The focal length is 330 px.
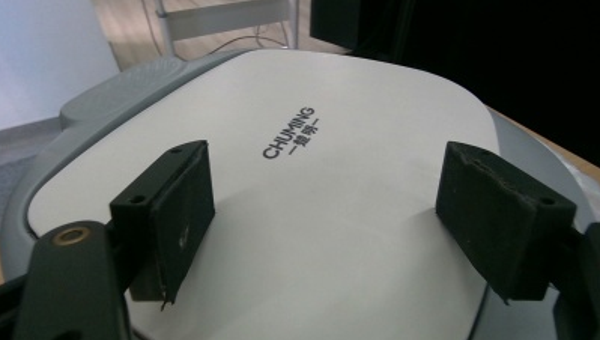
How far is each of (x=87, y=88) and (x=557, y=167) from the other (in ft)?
5.654

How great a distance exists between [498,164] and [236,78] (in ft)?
0.429

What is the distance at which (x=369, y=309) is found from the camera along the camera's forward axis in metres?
0.089

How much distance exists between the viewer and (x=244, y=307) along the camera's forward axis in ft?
0.294

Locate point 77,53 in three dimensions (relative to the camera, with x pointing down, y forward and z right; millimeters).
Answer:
(-484, 1357, -923)

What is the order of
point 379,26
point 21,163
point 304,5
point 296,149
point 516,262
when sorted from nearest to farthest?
1. point 516,262
2. point 296,149
3. point 21,163
4. point 379,26
5. point 304,5

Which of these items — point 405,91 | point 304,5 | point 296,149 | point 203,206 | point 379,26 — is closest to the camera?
point 203,206

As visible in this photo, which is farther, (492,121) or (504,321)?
(492,121)

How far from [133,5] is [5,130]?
5.961 feet

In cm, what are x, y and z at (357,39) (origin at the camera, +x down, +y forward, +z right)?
(-72.6, 180.9, 31.9)

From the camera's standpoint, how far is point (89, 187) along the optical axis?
0.108m

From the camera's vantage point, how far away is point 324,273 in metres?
0.097

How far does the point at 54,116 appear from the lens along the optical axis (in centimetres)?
144.5

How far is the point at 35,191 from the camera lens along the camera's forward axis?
116mm

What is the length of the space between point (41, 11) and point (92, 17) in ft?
0.525

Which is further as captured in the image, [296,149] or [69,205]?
[296,149]

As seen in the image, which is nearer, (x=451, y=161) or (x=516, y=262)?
(x=516, y=262)

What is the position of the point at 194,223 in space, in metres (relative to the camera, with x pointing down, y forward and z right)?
(0.014, 0.084, -0.027)

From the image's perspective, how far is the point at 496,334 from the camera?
7.5 cm

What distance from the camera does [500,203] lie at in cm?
7.3

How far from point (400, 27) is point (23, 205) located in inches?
64.61

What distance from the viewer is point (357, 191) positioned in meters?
0.119

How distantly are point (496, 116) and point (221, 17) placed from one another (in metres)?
1.796
